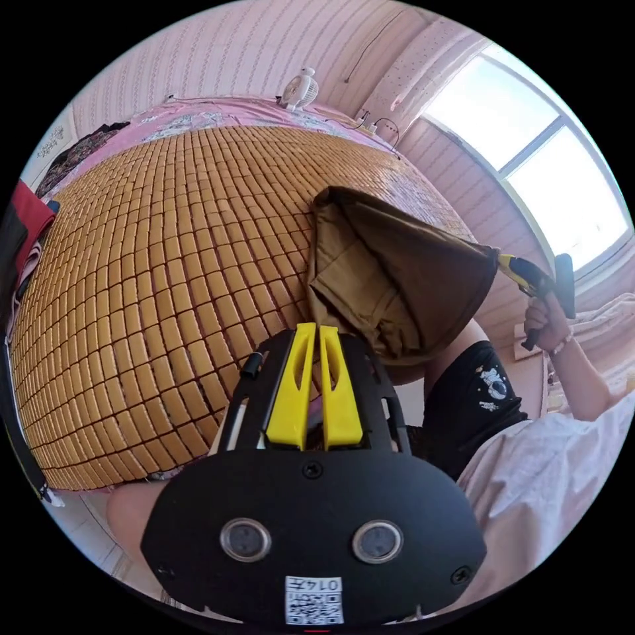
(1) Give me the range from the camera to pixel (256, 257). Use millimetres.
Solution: 319 millimetres
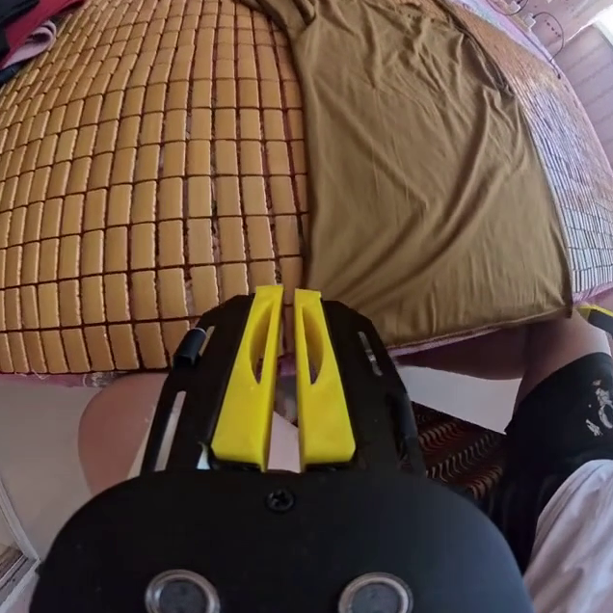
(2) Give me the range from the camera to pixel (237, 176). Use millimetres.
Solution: 285 millimetres
